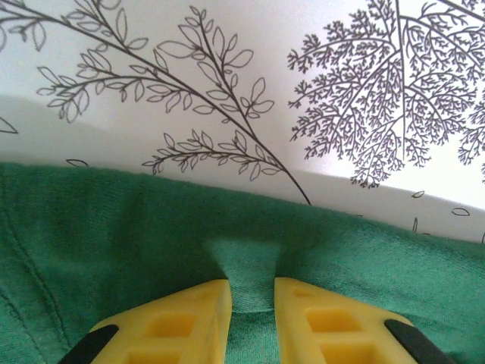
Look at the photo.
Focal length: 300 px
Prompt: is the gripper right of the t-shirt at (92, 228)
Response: yes

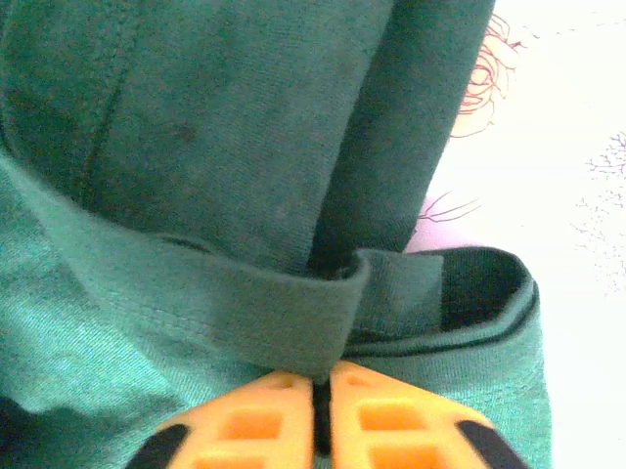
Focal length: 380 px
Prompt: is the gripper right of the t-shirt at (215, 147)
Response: yes

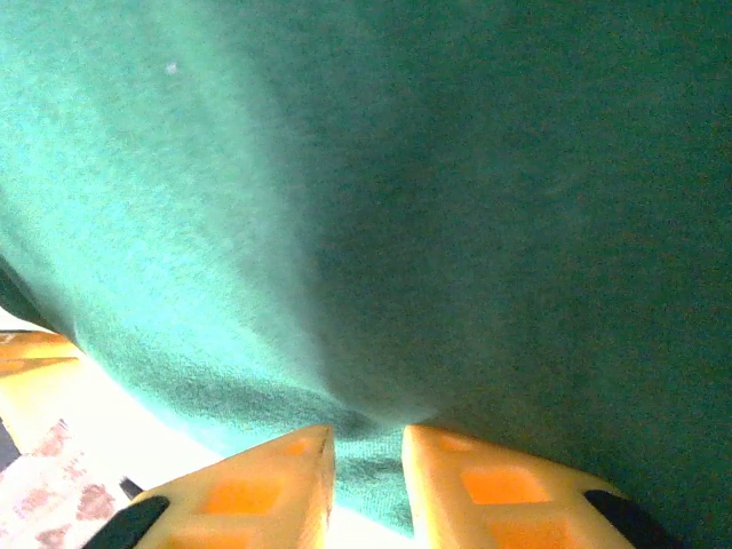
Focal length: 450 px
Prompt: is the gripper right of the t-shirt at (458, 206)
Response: no

